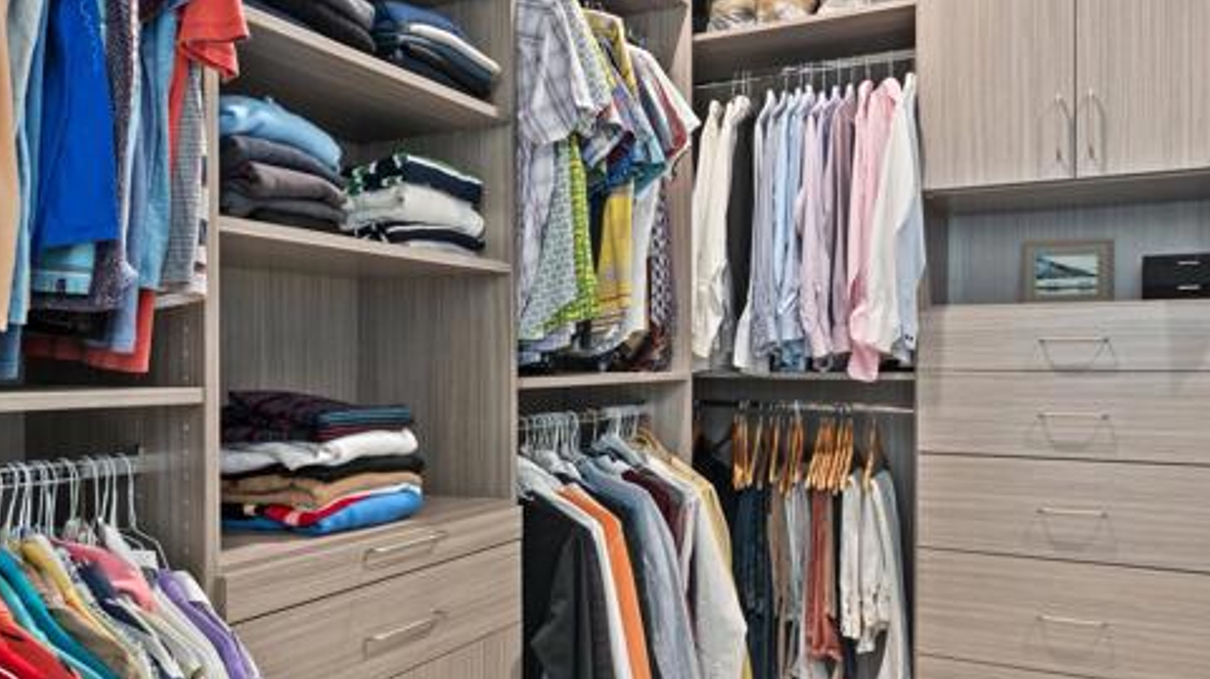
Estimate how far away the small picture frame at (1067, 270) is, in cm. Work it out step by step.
Edges: (1022, 271), (1113, 270)
Real span ≈ 24.8 cm
Apparent span = √((1113 − 1022)² + (271 − 270)²) = 91 px
Focal length ≈ 860 px
Depth = focal length × real span / apparent span = 860 × 24.8 / 91 = 234.4 cm
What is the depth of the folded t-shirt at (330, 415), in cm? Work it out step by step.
Edges: (220, 416), (413, 416)
Real span ≈ 33.2 cm
Apparent span = 413 − 220 = 193 px
Depth = focal length × real span / apparent span = 860 × 33.2 / 193 = 147.9 cm
